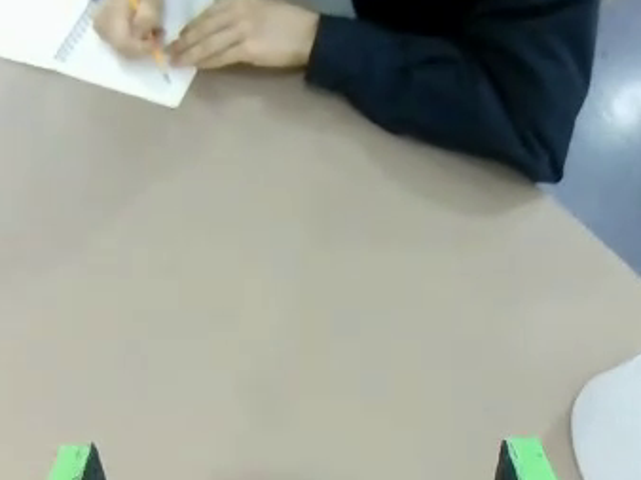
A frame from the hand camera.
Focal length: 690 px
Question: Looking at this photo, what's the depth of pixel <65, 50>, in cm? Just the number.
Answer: 67

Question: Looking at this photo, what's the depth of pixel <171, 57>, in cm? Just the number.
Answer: 64

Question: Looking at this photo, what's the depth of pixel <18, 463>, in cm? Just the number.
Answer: 52

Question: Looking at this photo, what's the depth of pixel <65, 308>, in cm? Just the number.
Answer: 57

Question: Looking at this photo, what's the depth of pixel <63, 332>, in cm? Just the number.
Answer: 57

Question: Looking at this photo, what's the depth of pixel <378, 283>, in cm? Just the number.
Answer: 60

